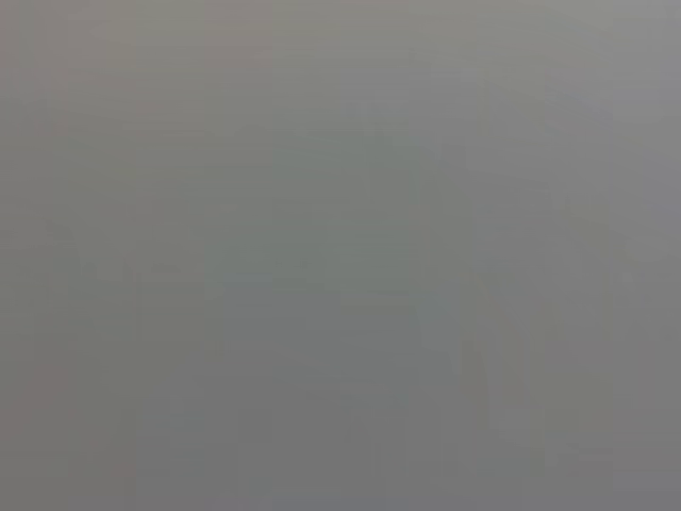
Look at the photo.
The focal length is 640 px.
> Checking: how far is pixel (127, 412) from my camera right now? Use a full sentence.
Pixel (127, 412) is at a depth of 70.8cm.
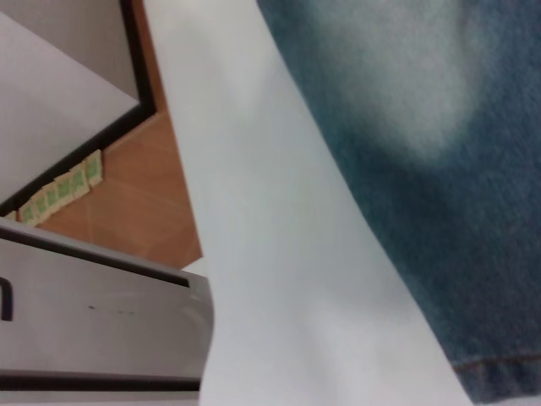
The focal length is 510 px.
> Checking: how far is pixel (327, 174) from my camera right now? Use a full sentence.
Pixel (327, 174) is at a depth of 29.6cm.
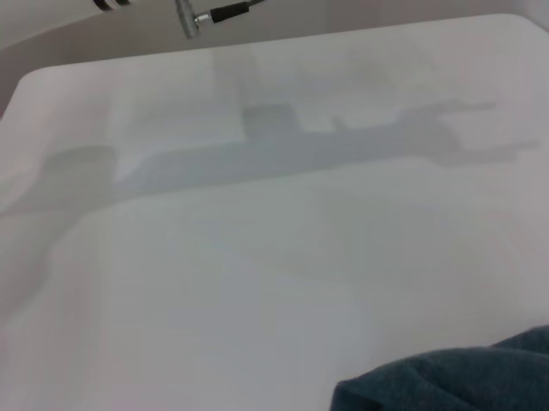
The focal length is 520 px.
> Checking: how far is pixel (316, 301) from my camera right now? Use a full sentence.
Pixel (316, 301) is at a depth of 31.6cm.
